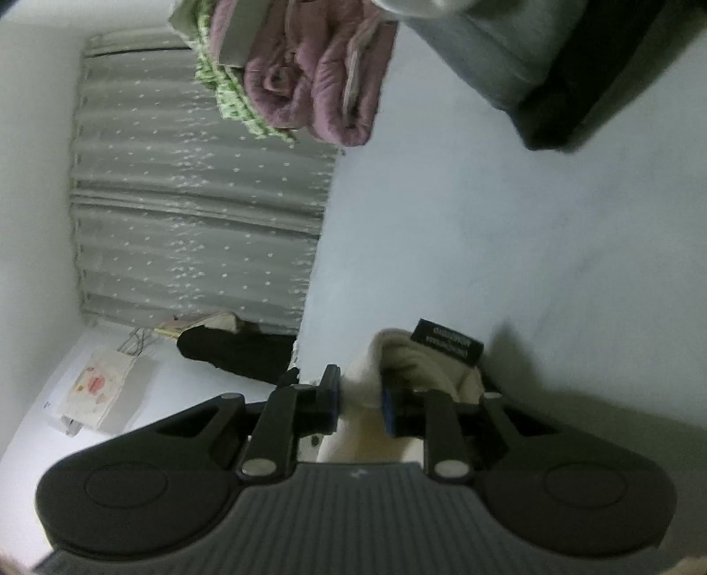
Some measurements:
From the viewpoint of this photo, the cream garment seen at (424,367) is 0.4 feet away.
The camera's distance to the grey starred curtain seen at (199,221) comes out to 7.1 feet.
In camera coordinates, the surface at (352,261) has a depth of 1.8 feet.
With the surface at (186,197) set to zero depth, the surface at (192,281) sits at 1.1 feet.
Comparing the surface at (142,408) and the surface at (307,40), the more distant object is the surface at (142,408).
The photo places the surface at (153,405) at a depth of 6.6 feet.
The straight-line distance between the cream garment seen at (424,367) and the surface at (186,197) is 7.9 feet.
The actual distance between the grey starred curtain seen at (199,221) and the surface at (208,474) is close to 8.1 feet.
